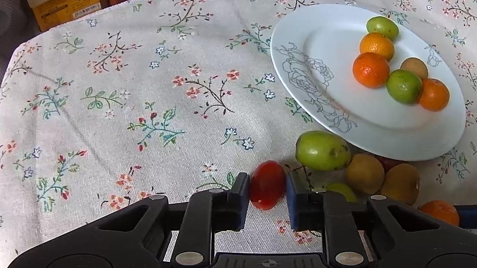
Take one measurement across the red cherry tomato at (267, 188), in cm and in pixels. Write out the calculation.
True span ≈ 3.0 cm
Opposite edges: (266, 210), (269, 160)
Apparent span = sqrt((269 - 266)^2 + (210 - 160)^2) = 50 px
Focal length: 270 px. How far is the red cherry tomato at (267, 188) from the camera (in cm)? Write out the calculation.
Distance = focal length * true span / apparent span = 270 * 3.0 / 50 = 16.2 cm
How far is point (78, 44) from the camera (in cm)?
22.5
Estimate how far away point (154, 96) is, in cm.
20.4
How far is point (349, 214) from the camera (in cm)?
8.3
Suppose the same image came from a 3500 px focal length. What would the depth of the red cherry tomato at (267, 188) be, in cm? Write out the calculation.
Distance = focal length * true span / apparent span = 3500 * 3.0 / 50 = 210.0 cm
